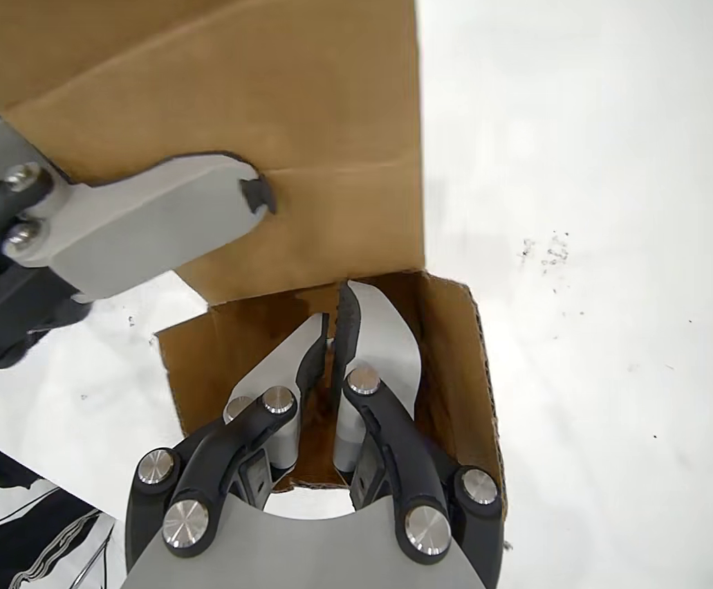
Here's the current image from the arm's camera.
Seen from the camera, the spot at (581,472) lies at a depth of 195 mm.
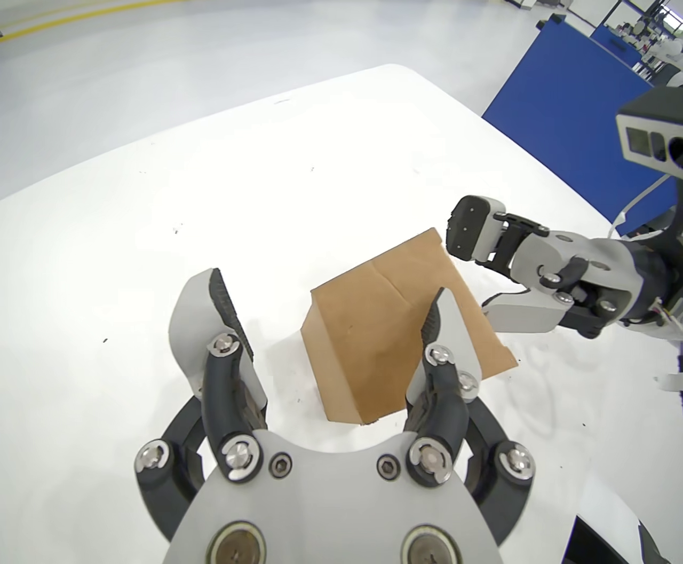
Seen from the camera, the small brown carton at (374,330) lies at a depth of 131 mm.
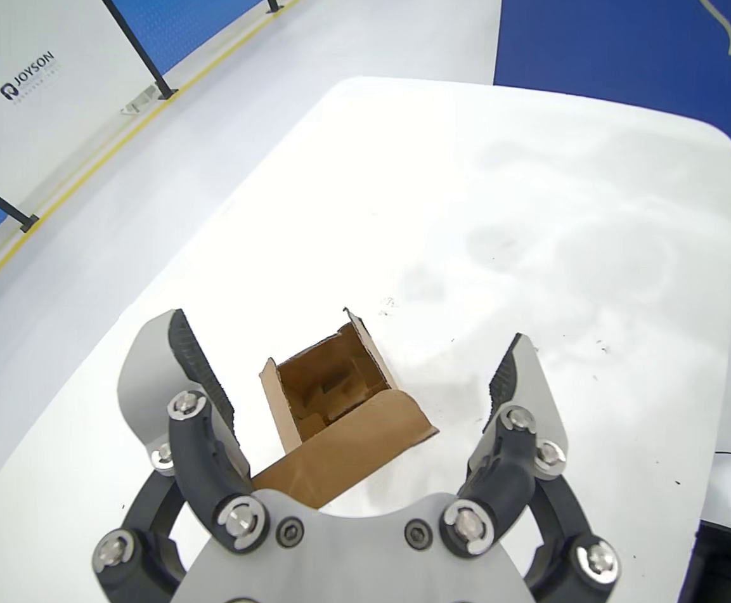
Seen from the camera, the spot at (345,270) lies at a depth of 348 mm.
